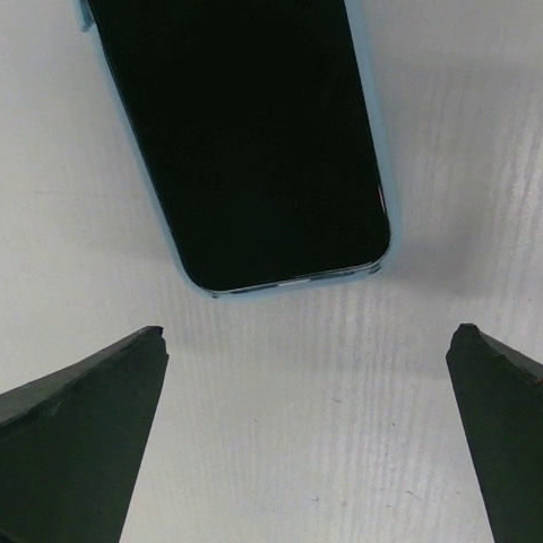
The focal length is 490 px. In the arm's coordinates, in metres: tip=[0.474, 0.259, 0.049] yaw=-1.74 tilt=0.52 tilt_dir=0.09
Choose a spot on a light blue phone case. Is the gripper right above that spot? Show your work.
Light blue phone case: pixel (342, 276)
Spot straight below the gripper: (318, 298)
Gap right in the image ≈ 0.009 m
Gap up in the image ≈ 0.013 m
Image right, in the arm's axes = (cos(yaw), sin(yaw)) = (cos(-1.74), sin(-1.74)) = (-0.168, -0.986)
Image up, in the arm's axes = (-sin(yaw), cos(yaw)) = (0.986, -0.168)
Move = gap right × image right + gap up × image up = 0.009 × (-0.168, -0.986) + 0.013 × (0.986, -0.168) = (0.011, -0.011) m
New position = tip + move = (0.474, 0.259) + (0.011, -0.011) = (0.485, 0.248) m
Length of the move = √(0.011² + (-0.011)²) = 0.016 m
Lined up (within 0.02 m)? 0.016 < 0.02, so yes
